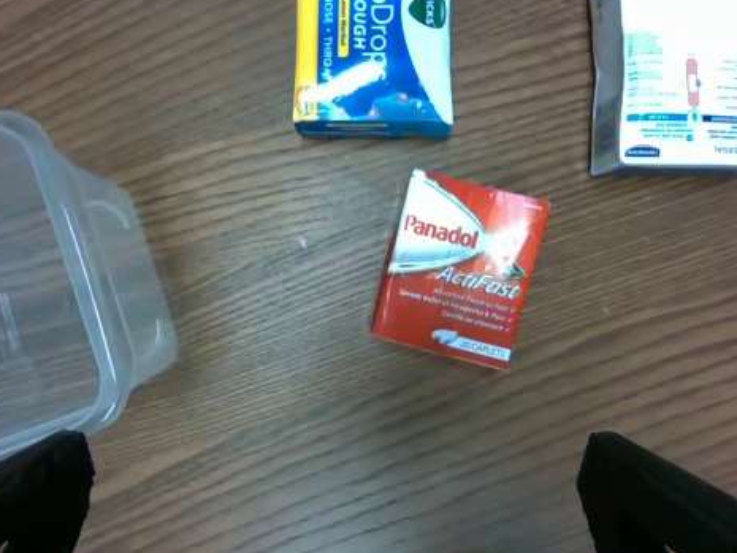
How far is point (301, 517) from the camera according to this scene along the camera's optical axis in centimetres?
28.7

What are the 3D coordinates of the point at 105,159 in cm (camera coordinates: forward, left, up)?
(28.8, 15.4, 6.9)

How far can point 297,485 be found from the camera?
28.7cm

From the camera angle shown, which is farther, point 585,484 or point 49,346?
point 49,346

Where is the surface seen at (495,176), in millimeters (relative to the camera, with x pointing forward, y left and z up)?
(289, -69, 55)

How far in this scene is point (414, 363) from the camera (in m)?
0.29

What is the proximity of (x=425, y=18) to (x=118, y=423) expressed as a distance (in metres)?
0.28

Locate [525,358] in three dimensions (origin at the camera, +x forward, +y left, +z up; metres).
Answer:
(0.289, -0.085, -0.045)

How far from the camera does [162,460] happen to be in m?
0.29

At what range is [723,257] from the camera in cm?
29.0

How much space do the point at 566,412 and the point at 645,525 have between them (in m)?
0.22

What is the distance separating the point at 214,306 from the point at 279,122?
11.1 centimetres

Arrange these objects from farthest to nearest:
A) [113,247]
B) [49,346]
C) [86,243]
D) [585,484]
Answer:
[49,346], [113,247], [86,243], [585,484]

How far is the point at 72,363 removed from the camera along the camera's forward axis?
0.936 feet

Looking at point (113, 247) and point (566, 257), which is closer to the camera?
point (113, 247)

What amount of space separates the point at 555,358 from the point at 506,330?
0.05 m

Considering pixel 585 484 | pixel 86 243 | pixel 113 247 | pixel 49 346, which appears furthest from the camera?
pixel 49 346

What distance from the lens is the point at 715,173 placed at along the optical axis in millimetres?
276

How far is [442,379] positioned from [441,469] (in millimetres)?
50

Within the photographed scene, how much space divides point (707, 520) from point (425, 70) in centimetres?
23.2

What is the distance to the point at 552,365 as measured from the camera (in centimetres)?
28.9

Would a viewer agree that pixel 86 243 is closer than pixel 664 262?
Yes

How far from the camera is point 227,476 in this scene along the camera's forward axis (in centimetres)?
28.7
